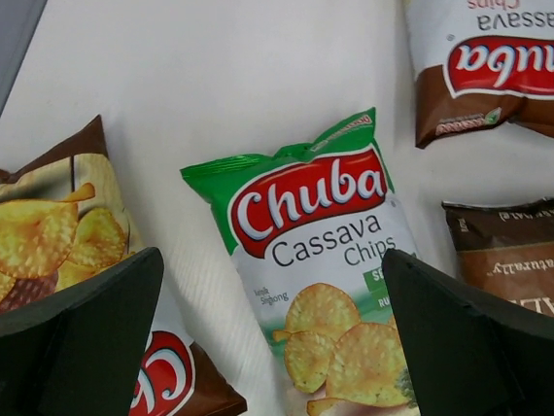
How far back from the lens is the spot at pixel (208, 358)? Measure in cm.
~31.2cm
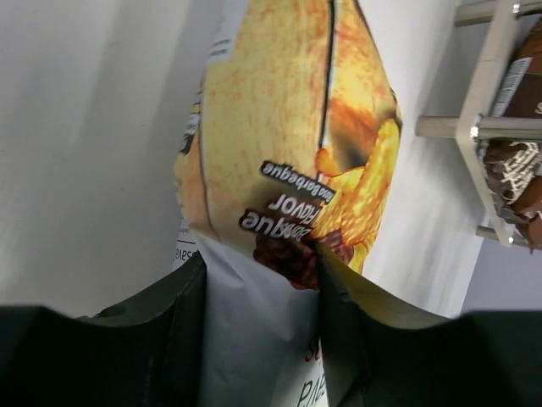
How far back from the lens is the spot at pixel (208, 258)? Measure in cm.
~11.5cm
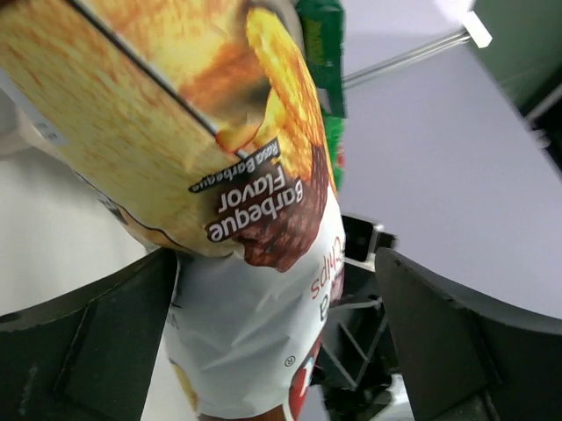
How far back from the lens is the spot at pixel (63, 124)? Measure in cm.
~10.2cm
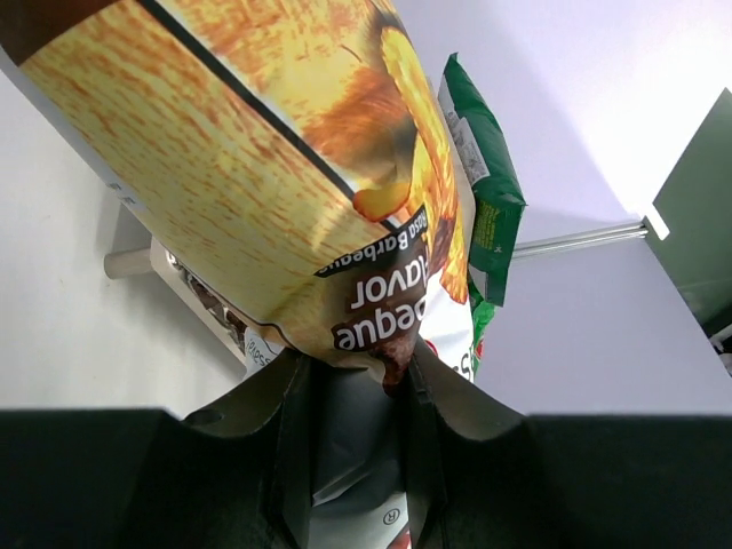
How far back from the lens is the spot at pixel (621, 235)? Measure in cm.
~108.7cm
